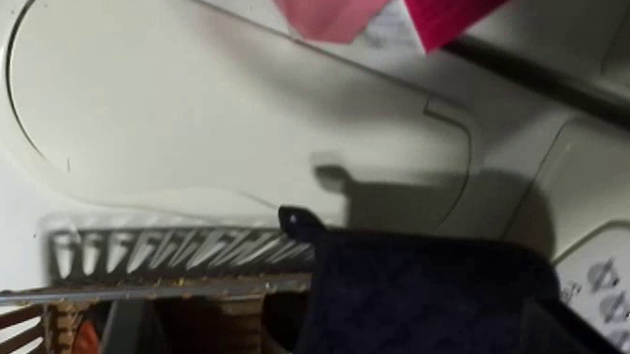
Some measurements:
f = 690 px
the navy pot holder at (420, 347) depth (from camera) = 40 centimeters
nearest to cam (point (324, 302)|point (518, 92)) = Point (324, 302)
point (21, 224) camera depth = 40 centimeters
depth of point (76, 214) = 41 centimeters
